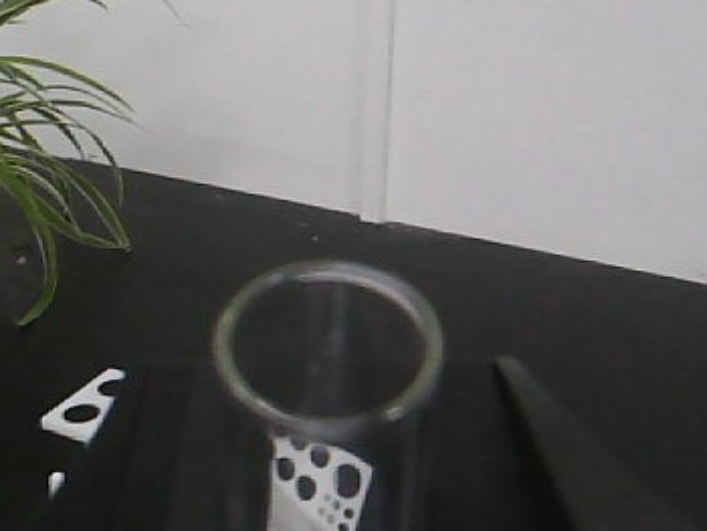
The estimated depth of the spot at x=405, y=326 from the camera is 10 centimeters.
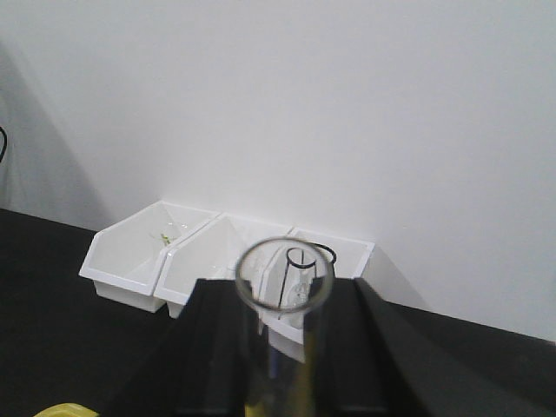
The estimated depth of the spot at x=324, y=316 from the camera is 10 centimeters.
